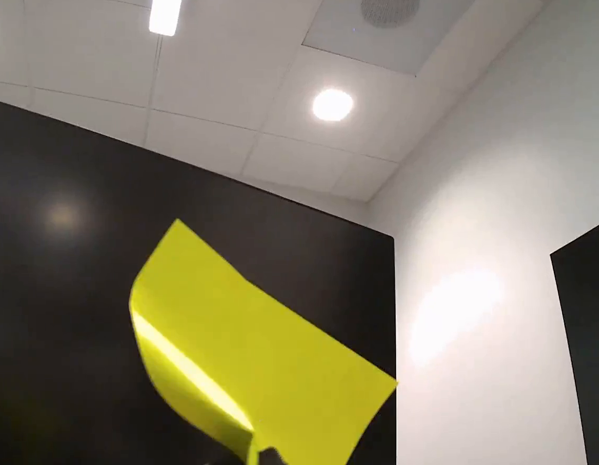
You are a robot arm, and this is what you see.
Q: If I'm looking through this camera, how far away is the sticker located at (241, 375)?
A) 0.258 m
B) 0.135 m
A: B
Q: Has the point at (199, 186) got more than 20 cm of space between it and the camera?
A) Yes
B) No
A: A
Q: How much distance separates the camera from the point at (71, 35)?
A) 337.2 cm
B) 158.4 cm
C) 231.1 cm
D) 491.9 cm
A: C
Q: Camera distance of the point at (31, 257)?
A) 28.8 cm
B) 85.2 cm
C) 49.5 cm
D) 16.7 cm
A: A
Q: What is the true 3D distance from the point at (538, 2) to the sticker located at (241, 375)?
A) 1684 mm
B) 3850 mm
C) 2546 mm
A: C
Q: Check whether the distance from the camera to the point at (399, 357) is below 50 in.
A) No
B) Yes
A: A
